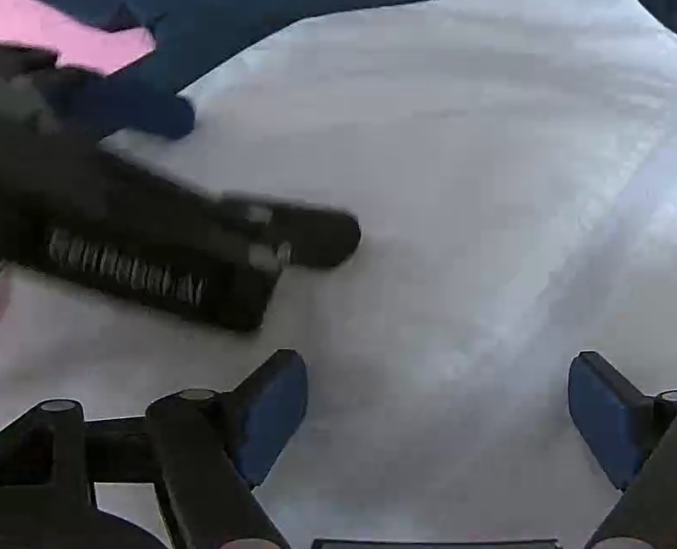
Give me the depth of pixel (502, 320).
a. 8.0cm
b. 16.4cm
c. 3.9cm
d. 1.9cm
b. 16.4cm
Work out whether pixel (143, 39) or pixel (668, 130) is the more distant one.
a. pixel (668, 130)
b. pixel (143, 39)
b. pixel (143, 39)
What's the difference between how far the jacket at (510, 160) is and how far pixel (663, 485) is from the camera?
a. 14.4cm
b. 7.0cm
a. 14.4cm
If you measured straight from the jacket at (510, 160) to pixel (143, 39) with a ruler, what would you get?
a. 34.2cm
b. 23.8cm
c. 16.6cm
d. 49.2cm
b. 23.8cm
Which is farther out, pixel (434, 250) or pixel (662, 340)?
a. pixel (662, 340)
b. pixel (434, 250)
b. pixel (434, 250)
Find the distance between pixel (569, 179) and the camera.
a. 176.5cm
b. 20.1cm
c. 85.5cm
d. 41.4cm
b. 20.1cm
